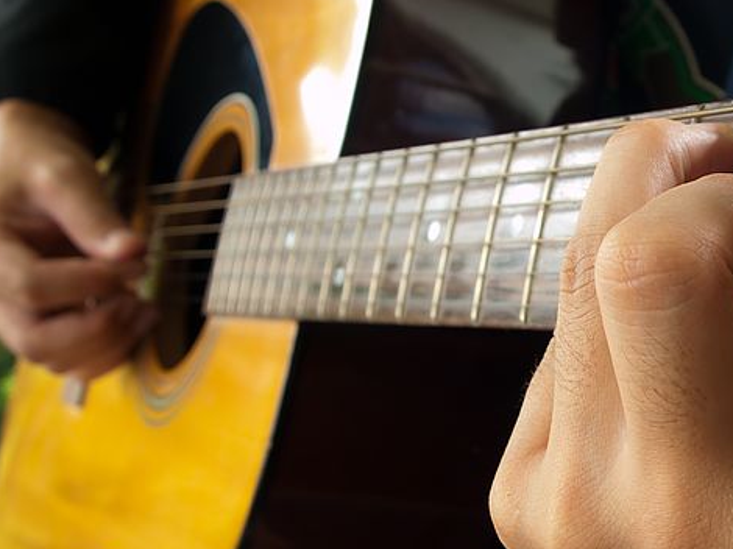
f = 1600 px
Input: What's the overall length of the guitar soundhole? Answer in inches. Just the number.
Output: 3.4
